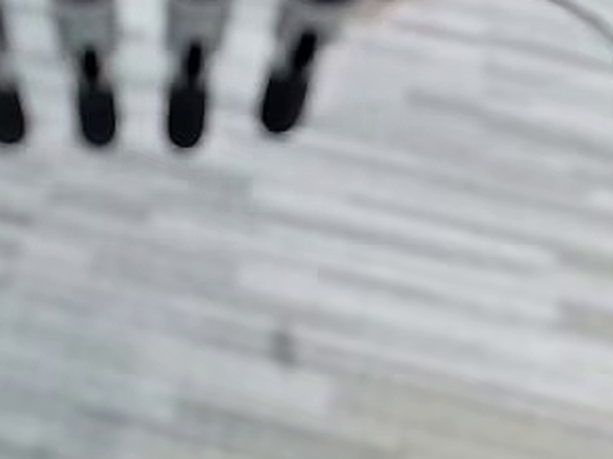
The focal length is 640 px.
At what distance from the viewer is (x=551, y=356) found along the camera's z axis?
0.772 meters

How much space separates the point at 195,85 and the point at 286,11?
3.7 centimetres

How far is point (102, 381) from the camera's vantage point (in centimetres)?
59.4

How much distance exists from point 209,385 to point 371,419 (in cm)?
16.5

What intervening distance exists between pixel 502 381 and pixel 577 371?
0.090 m

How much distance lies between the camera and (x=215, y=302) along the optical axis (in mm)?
675

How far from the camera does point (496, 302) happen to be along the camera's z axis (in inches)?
30.98

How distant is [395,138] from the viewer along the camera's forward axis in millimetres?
870

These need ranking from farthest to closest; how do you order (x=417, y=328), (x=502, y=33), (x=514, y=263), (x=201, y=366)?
(x=502, y=33) > (x=514, y=263) > (x=417, y=328) > (x=201, y=366)

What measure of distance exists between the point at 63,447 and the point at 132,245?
22.5 cm

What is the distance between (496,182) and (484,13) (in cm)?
31.6

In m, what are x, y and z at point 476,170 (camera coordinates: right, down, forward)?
(0.207, -0.074, 0.883)

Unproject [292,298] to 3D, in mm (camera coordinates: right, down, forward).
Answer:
(-16, 75, 708)

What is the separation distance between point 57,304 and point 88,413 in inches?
4.61

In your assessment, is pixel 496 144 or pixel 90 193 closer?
pixel 90 193

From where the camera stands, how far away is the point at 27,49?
30.08 inches

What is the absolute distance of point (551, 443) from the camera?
0.717 metres

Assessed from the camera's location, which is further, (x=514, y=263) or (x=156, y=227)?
(x=514, y=263)

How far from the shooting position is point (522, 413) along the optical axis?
0.725 m

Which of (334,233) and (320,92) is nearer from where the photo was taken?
(334,233)

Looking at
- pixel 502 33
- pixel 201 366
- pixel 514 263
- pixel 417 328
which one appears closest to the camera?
pixel 201 366

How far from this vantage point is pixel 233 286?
0.692m

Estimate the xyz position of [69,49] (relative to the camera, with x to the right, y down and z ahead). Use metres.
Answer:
(-0.053, -0.042, 0.139)
